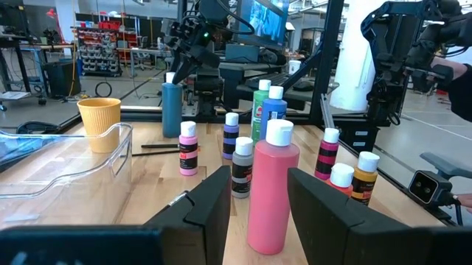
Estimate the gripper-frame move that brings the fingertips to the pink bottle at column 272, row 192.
Right 28 mm, then down 98 mm, then forward 135 mm.
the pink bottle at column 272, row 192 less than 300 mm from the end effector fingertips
Yes.
